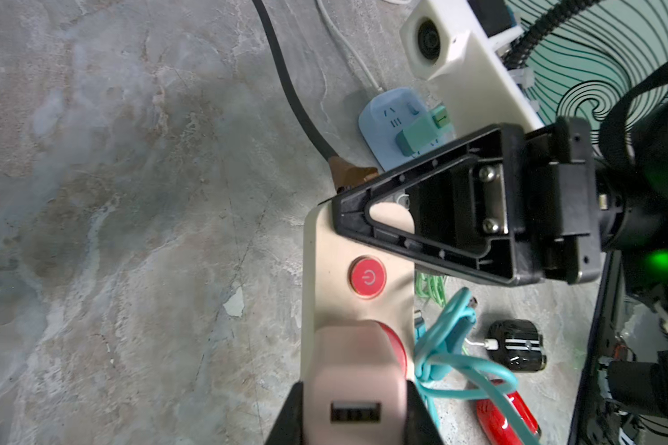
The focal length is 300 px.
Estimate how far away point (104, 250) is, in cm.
20.6
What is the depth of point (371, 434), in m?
0.07
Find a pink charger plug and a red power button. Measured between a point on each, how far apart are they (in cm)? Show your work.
Pink charger plug: at (358, 365), depth ≈ 7.7 cm
Red power button: at (367, 277), depth ≈ 12.4 cm
Difference in the image plane ≈ 1.4 cm
Depth difference = 12.4 - 7.7 = 4.7 cm
Total distance = sqrt(difference in the image plane^2 + depth difference^2) = sqrt(1.4^2 + 4.7^2) = 4.9 cm
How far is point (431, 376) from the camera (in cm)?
14.8
